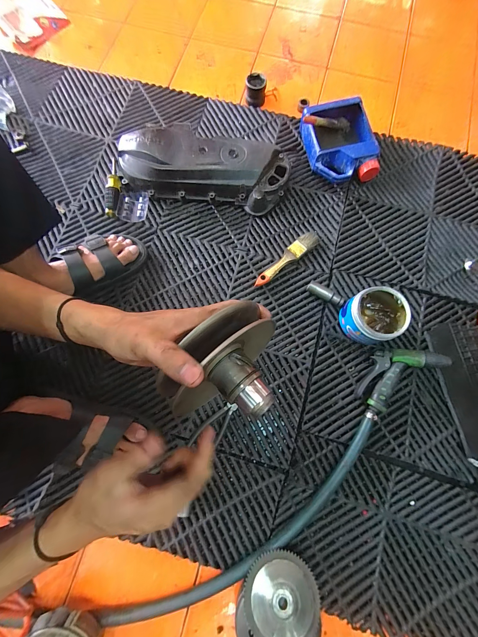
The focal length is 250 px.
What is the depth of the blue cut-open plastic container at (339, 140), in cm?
58.8
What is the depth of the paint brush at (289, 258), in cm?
54.9
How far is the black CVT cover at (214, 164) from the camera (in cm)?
56.6
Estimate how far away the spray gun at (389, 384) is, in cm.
47.7
